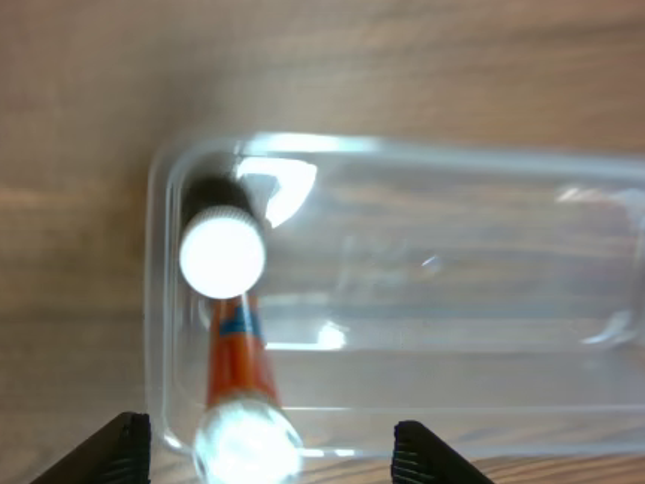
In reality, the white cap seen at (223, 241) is 2.9 centimetres wide.
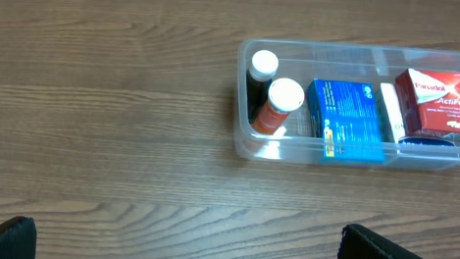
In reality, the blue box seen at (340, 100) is 8.3 centimetres wide.
